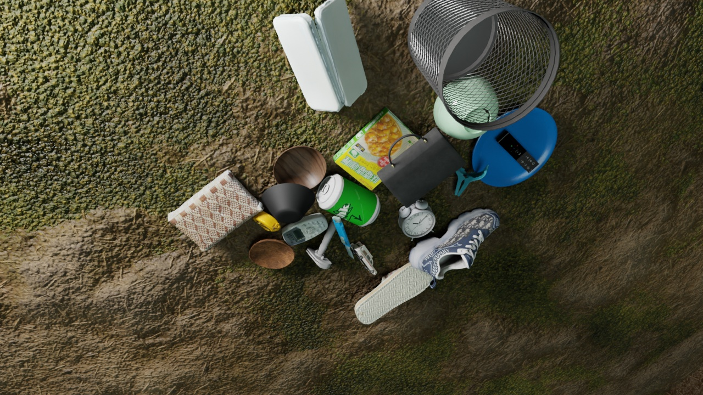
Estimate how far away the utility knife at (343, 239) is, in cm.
126.2
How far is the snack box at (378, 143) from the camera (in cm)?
115.9
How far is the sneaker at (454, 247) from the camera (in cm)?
133.2
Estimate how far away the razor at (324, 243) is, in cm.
126.4
